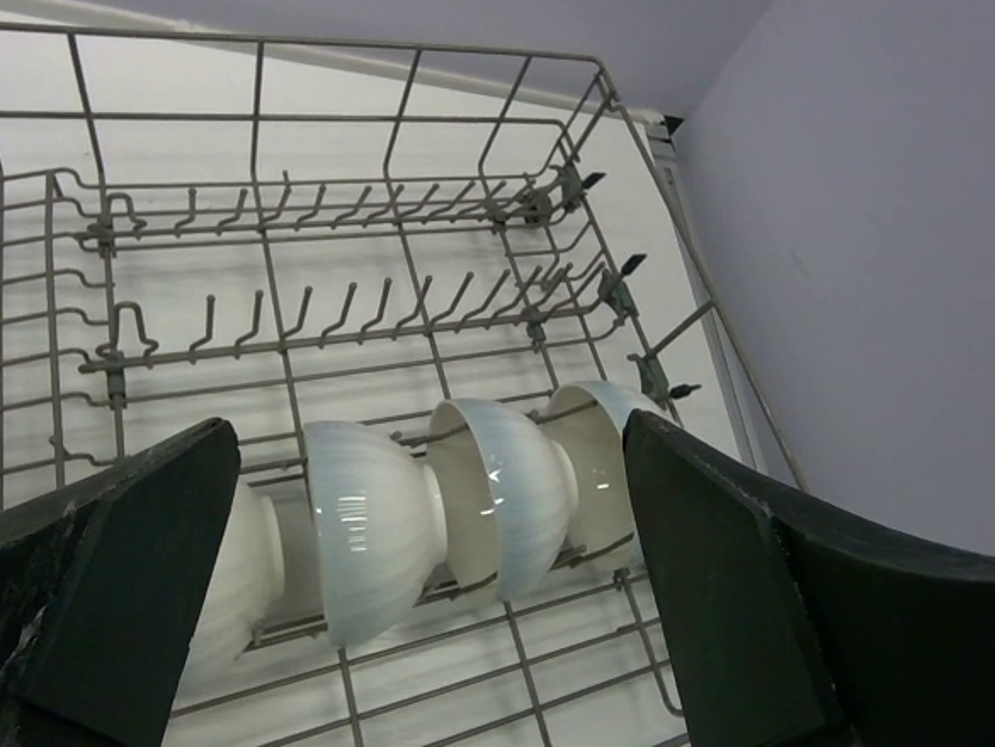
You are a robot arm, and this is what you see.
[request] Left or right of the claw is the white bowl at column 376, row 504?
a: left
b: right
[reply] a
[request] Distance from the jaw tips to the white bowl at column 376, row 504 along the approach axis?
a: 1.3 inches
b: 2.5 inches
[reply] b
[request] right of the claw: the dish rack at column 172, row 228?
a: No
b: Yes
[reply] a
